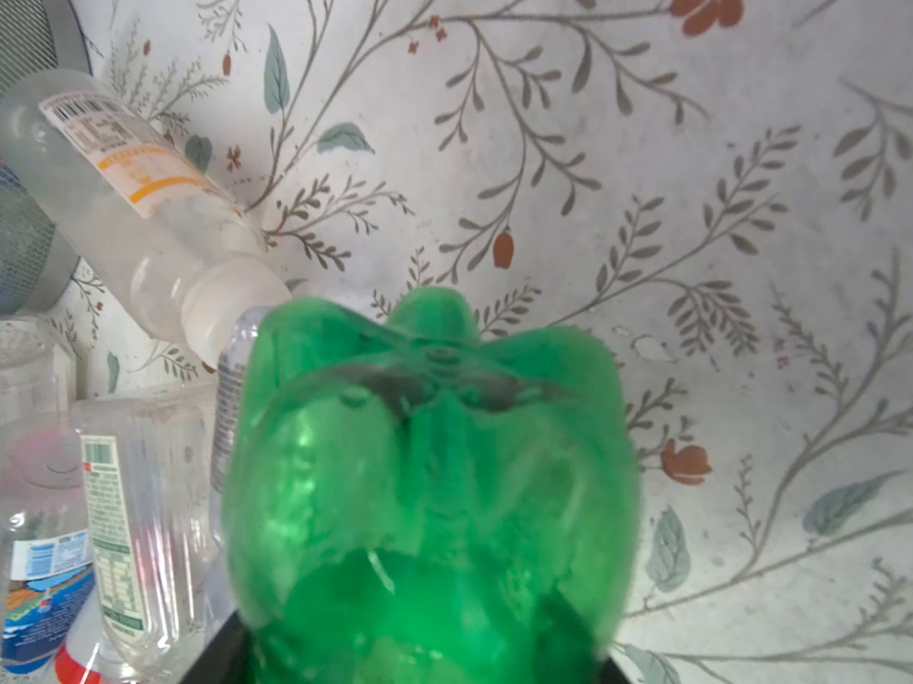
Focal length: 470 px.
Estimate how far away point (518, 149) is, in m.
0.15
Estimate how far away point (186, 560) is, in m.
0.18
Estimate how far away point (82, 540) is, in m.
0.23
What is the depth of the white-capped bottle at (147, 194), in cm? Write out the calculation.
Physical size ≈ 5.3 cm
Opposite edges: (81, 253), (187, 160)
Apparent size = √((187 − 81)² + (253 − 160)²) = 141 px
Distance = focal length × physical size / apparent size = 470 × 5.3 / 141 = 17.7 cm
